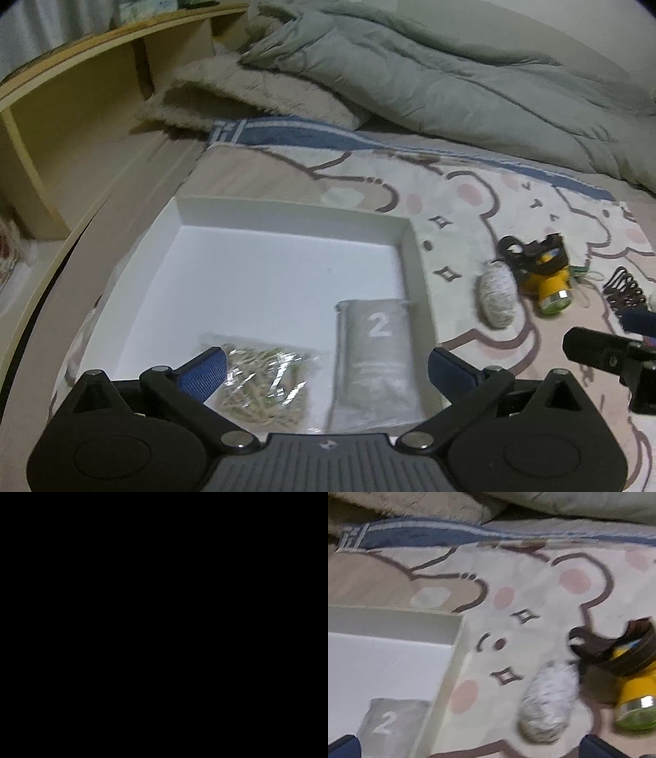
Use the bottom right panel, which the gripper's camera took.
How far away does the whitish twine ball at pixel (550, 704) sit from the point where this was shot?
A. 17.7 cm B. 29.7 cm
B
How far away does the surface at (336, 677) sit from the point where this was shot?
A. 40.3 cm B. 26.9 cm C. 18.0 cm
A
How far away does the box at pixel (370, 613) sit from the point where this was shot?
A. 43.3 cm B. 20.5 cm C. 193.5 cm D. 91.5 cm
A
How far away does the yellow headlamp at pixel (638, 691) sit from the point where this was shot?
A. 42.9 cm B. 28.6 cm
B
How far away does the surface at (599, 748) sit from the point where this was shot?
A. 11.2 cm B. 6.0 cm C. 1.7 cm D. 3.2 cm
A
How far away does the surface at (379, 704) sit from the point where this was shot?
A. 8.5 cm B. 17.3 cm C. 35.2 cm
C
